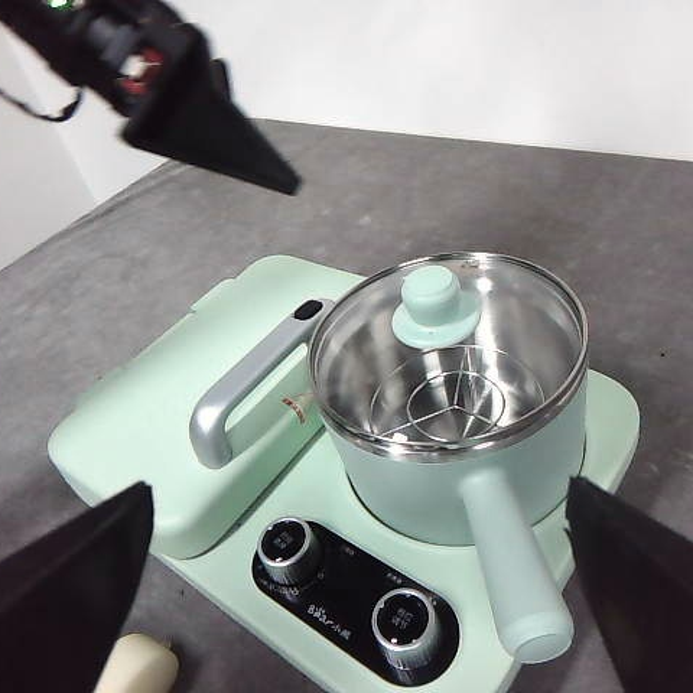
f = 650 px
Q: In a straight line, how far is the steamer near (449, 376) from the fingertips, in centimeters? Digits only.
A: 26.9
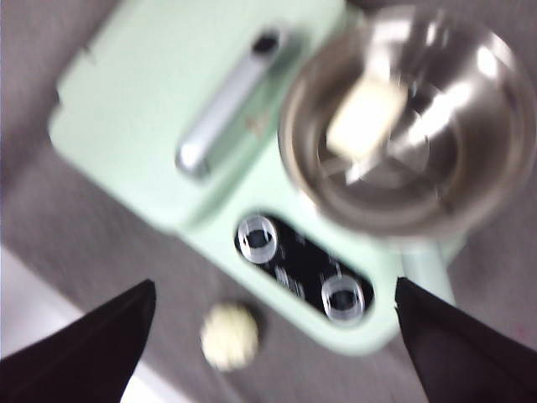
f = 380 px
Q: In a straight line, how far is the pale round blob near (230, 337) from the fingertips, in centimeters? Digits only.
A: 25.5
